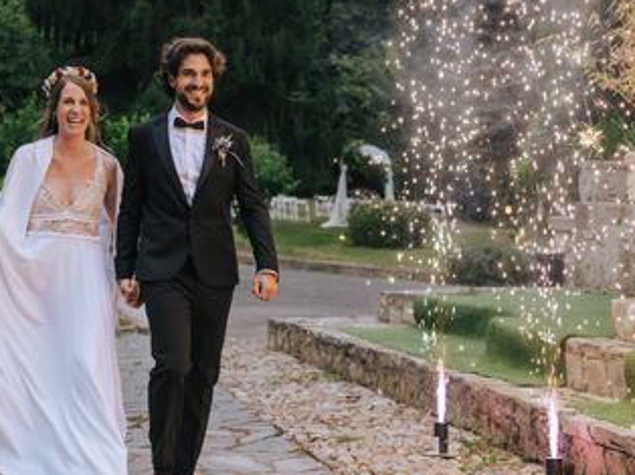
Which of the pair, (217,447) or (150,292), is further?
(217,447)

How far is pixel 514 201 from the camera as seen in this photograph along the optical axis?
25.4 meters

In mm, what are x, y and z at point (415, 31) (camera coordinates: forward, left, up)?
(33685, -2595, 5453)

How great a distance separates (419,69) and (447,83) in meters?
1.53

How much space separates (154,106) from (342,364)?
22469 millimetres

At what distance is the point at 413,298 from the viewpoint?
11.7 metres

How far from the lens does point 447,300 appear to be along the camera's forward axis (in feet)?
35.2

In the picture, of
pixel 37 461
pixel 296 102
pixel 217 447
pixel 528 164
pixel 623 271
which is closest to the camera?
pixel 37 461

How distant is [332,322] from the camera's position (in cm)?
1202

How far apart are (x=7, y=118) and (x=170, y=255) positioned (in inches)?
1078

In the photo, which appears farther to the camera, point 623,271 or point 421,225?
point 421,225

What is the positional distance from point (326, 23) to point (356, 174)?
5.95 m

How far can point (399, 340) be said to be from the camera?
1030 cm

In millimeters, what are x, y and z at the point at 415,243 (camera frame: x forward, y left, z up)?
(27324, -2114, -133)

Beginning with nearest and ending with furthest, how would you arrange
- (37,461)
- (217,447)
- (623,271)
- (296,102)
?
(37,461)
(217,447)
(623,271)
(296,102)

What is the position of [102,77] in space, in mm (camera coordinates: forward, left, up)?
(32688, 5539, 4105)

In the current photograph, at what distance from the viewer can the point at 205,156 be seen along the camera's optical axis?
17.9 feet

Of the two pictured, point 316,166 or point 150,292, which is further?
point 316,166

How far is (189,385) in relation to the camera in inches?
220

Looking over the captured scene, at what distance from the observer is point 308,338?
440 inches

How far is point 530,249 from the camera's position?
1831 centimetres

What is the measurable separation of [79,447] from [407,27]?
3005cm

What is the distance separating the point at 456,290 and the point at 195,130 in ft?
25.0
